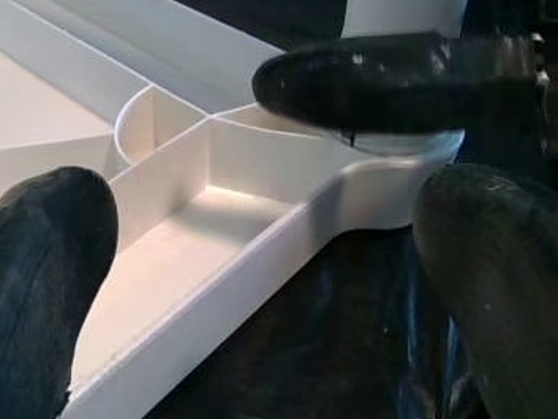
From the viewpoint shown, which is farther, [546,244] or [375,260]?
[375,260]

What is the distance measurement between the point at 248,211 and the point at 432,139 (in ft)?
0.22

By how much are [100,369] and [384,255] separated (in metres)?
0.11

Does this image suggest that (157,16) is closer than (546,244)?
No

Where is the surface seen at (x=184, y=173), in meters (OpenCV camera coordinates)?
(-0.033, -0.013, 0.222)

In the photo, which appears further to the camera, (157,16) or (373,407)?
(157,16)

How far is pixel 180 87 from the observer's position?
0.929 ft

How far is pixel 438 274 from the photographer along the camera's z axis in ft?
0.33

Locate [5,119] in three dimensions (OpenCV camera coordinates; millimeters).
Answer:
(-115, -38, 257)

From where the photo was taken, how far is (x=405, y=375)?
203mm

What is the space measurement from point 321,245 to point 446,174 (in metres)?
0.13

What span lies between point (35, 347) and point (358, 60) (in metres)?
0.12

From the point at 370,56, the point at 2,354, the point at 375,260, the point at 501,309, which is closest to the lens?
the point at 2,354

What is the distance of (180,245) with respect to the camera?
0.715 feet

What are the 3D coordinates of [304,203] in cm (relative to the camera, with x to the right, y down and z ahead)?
(0.7, -0.2, 19.7)

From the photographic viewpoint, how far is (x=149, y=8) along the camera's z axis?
28.6cm

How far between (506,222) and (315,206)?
0.12m

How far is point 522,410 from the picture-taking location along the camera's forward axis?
3.13 inches

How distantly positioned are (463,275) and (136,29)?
243 mm

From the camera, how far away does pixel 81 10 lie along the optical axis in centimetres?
31.2

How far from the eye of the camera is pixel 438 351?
20.8 centimetres

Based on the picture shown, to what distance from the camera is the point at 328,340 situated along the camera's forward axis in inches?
8.25

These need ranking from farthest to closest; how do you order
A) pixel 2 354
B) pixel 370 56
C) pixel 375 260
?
pixel 375 260 → pixel 370 56 → pixel 2 354
